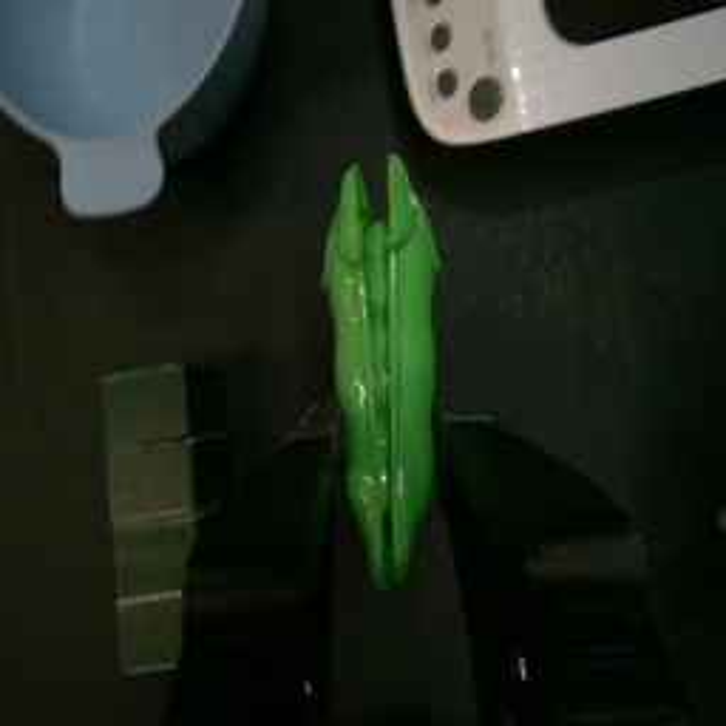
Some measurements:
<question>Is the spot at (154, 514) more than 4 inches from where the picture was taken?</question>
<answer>Yes</answer>
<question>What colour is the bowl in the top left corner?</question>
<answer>Light blue</answer>
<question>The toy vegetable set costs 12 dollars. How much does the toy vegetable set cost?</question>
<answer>12 dollars</answer>
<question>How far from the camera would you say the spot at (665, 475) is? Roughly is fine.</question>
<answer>7 inches</answer>
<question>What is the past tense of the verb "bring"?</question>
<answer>The past tense of "bring" is "brought".</answer>
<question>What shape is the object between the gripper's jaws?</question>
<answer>It is long and narrow, tapering to a point at the bottom.</answer>
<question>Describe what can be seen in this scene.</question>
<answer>A black gripper is around a shiny green item that looks like a toy pea pod, above a dark surface. Part of a bowl and part of a white object with round grey buttons show along the top. Four dark greenish blocks are lined up on the left.</answer>
